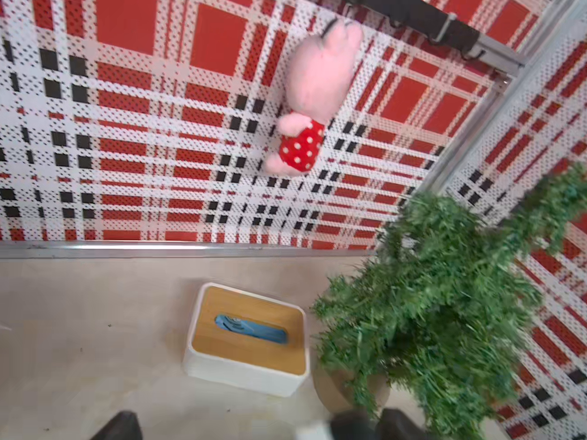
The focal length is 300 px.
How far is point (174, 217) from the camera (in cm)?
61.6
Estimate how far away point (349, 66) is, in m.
0.397
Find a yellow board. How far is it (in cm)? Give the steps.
Location: (230, 345)
Endpoints: (197, 317), (304, 342)
Apparent size = sqrt((304 - 197)^2 + (342 - 317)^2) = 110 px
Physical size ≈ 16.7 cm
Distance = focal length * physical size / apparent size = 300 * 16.7 / 110 = 45.5 cm
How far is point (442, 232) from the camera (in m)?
0.327
